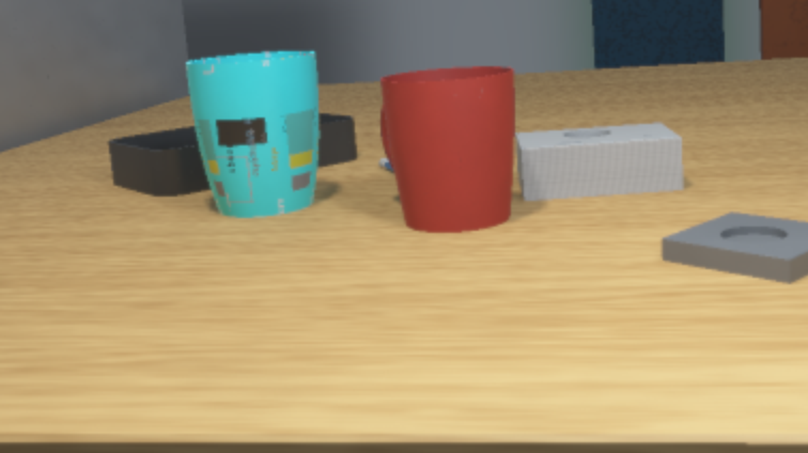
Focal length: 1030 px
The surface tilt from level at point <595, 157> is 90°.
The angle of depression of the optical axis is 14°.
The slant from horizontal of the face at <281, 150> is 83°.
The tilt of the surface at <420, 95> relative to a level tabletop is 88°.
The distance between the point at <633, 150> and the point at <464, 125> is 5 inches.
